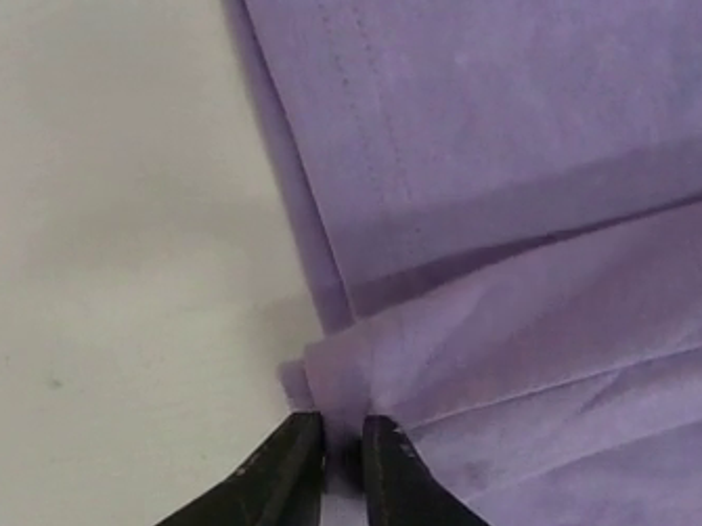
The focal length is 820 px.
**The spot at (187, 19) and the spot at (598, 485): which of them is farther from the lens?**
The spot at (598, 485).

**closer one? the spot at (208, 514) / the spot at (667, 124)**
The spot at (208, 514).

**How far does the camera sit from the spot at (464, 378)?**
Approx. 18.1 cm.

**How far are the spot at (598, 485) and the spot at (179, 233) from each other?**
Approx. 11.8 cm.

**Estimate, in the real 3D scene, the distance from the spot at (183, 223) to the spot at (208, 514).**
Approx. 10.6 cm.

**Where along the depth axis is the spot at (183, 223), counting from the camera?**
Approx. 19.0 cm.

